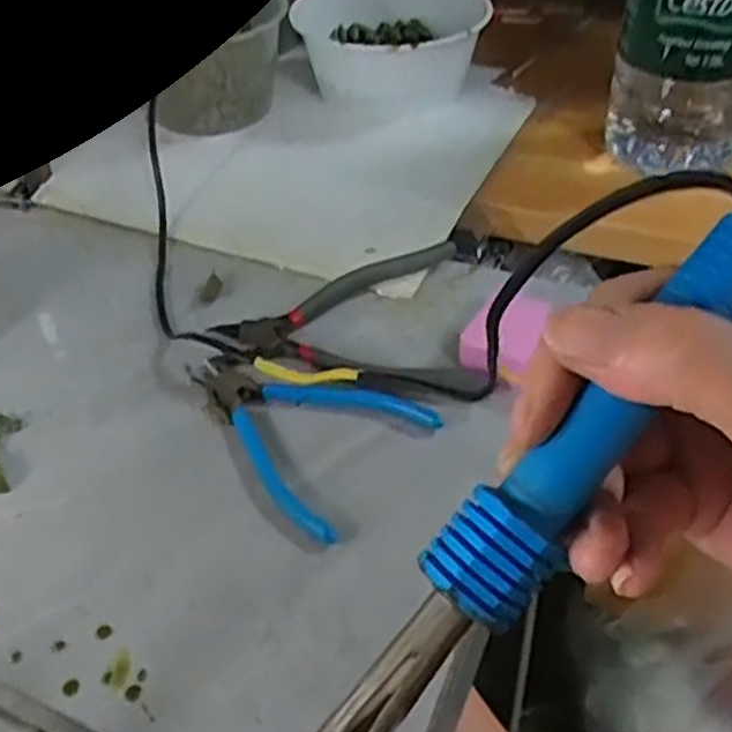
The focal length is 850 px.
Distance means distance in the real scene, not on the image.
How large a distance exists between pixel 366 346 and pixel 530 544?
0.363m

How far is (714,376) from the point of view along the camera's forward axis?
0.181 m

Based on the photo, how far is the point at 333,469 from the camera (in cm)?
46.5

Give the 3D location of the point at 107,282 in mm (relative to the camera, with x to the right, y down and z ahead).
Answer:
(-185, -60, 608)

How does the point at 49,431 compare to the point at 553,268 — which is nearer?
the point at 49,431

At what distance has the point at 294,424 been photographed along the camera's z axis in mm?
496

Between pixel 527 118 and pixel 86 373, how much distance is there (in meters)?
0.432

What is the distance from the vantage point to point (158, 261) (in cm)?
62.0

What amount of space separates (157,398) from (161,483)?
69mm

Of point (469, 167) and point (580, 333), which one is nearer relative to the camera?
point (580, 333)

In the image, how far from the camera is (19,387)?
0.530 meters

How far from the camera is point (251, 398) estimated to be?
50.7 cm

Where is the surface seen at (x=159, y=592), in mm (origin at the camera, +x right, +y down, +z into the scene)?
(-99, 109, 413)

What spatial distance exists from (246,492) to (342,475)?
5.2 centimetres

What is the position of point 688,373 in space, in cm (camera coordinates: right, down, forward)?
(6.8, 0.2, 18.2)

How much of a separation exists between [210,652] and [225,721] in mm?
33

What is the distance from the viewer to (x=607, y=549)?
7.45 inches

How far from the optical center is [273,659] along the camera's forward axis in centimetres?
38.5

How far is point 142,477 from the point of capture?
1.527 ft

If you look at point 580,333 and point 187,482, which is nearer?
point 580,333

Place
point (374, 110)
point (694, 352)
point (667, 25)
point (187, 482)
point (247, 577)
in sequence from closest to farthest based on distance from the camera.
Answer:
point (694, 352) → point (247, 577) → point (187, 482) → point (667, 25) → point (374, 110)

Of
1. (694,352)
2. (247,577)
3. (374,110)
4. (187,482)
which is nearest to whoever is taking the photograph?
(694,352)

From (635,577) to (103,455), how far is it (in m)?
0.358
